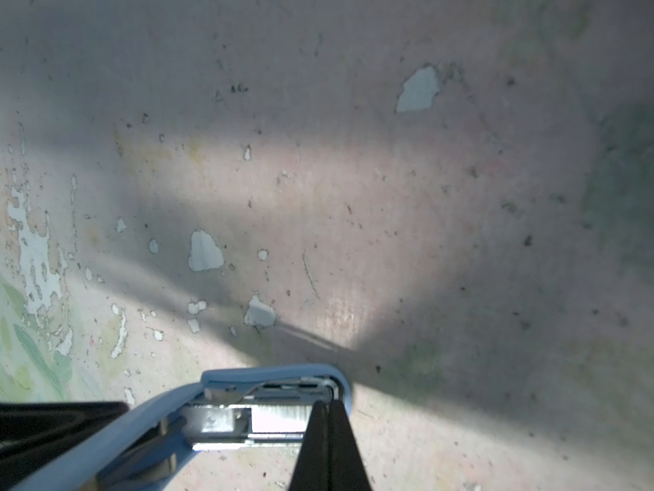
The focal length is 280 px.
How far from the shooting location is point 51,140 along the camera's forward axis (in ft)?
0.477

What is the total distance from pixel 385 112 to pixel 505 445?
0.107 metres

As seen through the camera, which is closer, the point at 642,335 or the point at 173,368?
the point at 642,335

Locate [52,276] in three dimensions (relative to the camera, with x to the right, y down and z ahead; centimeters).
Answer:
(-17.8, 1.9, 17.7)

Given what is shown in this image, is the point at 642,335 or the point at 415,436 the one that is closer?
the point at 642,335

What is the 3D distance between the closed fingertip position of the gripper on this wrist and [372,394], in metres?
0.023

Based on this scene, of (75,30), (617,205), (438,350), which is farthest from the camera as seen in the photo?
(75,30)

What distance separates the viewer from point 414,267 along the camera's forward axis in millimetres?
89

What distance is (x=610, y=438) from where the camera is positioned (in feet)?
0.255

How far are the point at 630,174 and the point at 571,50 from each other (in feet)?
0.099

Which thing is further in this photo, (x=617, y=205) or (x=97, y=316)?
(x=97, y=316)

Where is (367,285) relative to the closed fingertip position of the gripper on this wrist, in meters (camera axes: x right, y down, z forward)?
(0.016, -0.041, 0.004)

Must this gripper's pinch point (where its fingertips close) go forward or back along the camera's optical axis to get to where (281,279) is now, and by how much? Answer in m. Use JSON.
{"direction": "forward", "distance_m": 0.017}

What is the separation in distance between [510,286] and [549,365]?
0.025m

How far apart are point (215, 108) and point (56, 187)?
12.1 cm

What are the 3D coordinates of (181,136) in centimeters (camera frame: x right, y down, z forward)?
(-5.9, -4.1, 11.3)

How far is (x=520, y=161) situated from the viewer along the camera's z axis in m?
0.073

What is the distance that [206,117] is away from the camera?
106 mm

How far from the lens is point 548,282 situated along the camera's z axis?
76 mm

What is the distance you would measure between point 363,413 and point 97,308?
166 millimetres

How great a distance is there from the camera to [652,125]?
6.3 centimetres

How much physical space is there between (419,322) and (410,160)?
0.160 ft

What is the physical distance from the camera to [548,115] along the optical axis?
6.9 cm

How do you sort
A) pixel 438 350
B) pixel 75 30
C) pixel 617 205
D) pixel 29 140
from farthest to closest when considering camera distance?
pixel 29 140 → pixel 75 30 → pixel 438 350 → pixel 617 205

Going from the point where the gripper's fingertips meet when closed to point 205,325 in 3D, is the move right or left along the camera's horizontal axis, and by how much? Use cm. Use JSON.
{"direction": "left", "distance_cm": 5.7}

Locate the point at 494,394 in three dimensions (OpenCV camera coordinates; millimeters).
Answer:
(54, 45, 88)

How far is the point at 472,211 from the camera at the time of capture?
0.079m
